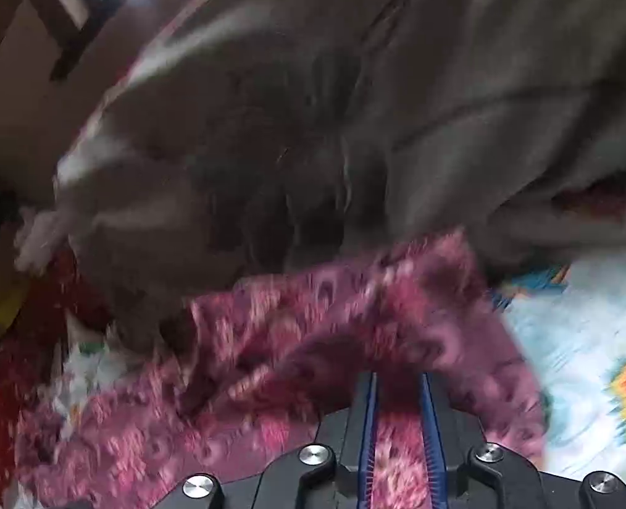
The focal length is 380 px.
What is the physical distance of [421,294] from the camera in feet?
0.511

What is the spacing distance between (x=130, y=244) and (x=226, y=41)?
0.654 feet

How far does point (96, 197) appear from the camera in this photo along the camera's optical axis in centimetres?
31.9

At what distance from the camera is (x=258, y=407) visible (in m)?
0.207

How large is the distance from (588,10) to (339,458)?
0.203m

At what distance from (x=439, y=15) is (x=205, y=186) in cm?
19.3

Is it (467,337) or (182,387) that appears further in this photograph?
(182,387)

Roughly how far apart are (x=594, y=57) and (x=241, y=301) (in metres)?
0.233

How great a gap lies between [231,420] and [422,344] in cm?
13.5

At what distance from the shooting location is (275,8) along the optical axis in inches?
7.53

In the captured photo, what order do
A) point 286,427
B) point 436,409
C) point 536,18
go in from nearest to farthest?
point 436,409 → point 536,18 → point 286,427

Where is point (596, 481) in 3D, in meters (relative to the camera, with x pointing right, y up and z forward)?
(0.057, -0.048, 0.052)

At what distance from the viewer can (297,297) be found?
0.199 meters

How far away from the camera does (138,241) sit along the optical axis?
0.317 m

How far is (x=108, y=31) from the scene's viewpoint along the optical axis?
0.583 meters

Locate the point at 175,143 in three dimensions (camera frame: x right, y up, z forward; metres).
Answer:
(-0.106, 0.083, 0.266)

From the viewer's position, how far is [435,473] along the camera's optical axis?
2.84 inches

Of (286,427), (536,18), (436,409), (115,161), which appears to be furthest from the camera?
(115,161)

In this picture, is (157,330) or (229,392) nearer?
(229,392)

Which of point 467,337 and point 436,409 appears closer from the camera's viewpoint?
point 436,409

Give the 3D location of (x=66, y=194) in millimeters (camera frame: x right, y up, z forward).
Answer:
(-266, 66, 340)

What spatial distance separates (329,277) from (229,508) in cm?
13.3

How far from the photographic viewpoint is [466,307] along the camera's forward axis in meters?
0.151
